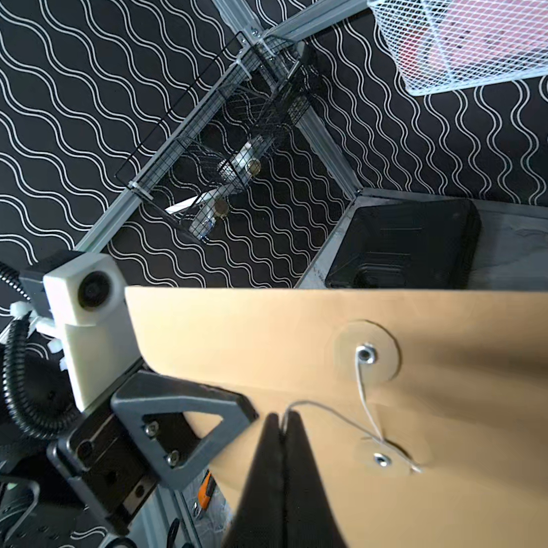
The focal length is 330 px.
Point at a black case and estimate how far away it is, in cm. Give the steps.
Location: (408, 245)
Edge pixels: (341, 244), (475, 244)
Size in the image = 475 - 341 = 134 px
Real size: about 23.4 cm
Distance from the camera = focal length * real size / size in the image = 330 * 23.4 / 134 = 57.6 cm
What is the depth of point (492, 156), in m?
0.554
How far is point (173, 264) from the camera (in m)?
0.676
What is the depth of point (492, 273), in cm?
52.2
